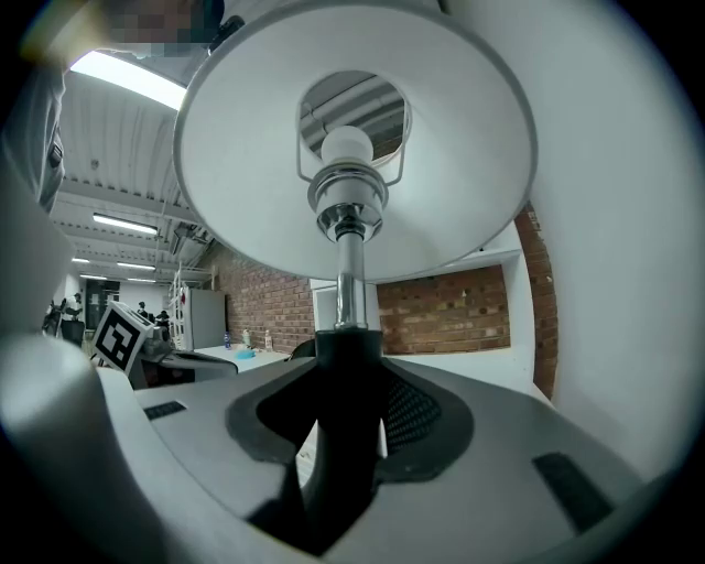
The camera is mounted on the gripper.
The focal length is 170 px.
(1) How far does the point at 250,317 lie from the point of view of this shot? Report lengths in m.
Solution: Approximately 1.78 m.
(2) Compare the depth of the point at 308,284 and the point at 451,307. Which is farther?
Solution: The point at 308,284 is deeper.
(3) Checking: how far is the point at 404,324 from my camera right now? Report lengths in m.
Solution: I'd estimate 0.94 m.
(4) The point at 221,270 is less than 1.1 m from camera, true? (yes/no)
Solution: No
